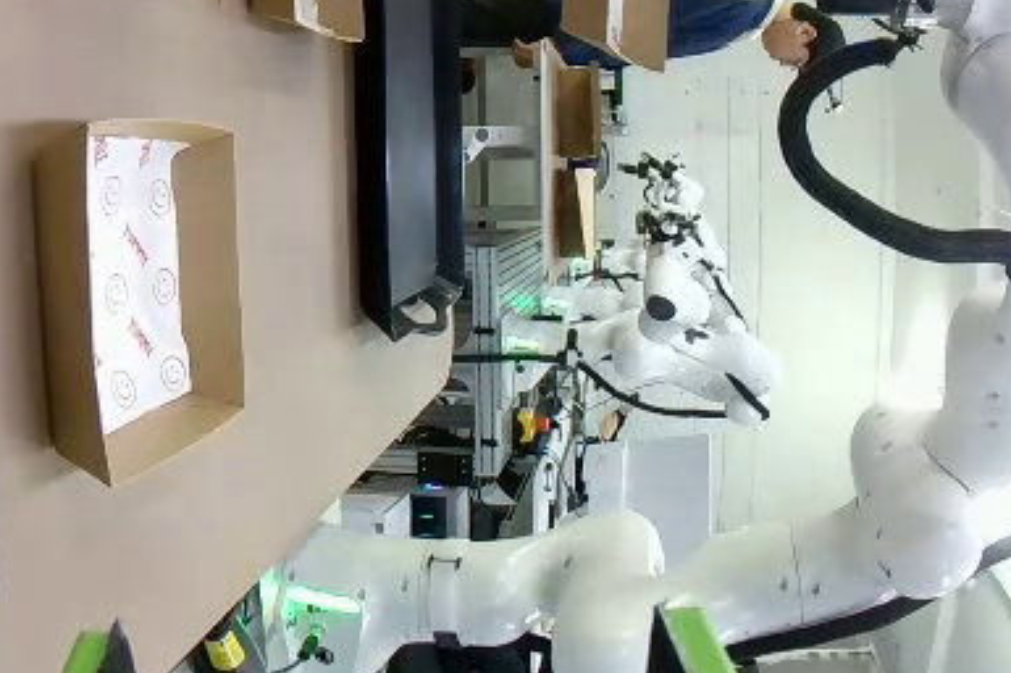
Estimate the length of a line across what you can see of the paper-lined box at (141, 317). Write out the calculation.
Real size ~ 15.7 cm
Edges: (131, 118), (149, 468)
Size in the image = sqrt((149 - 131)**2 + (468 - 118)**2) = 350 px
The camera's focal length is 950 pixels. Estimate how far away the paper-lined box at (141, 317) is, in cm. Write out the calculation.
Depth = focal length * real size / size in the image = 950 * 15.7 / 350 = 42.6 cm
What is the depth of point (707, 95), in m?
4.36
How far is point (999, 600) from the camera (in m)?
3.10
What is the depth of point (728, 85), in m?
4.34
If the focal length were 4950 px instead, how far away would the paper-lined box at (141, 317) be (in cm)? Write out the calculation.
Depth = focal length * real size / size in the image = 4950 * 15.7 / 350 = 222.0 cm
